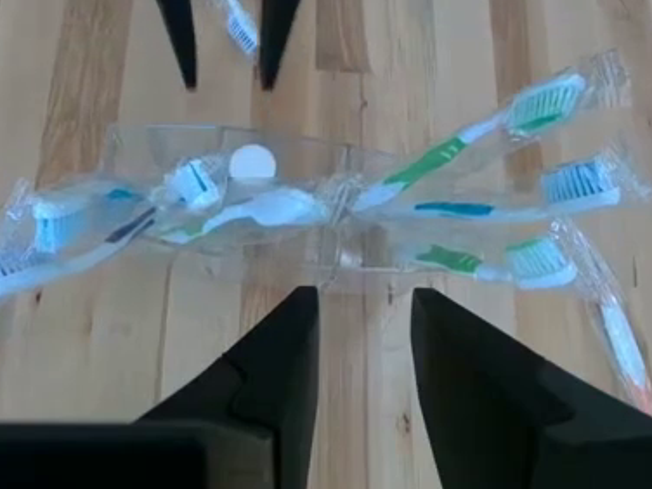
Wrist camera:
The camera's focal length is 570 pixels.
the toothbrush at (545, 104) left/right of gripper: Right
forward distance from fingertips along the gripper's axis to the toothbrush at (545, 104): 10.8 centimeters
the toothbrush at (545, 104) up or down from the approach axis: Up
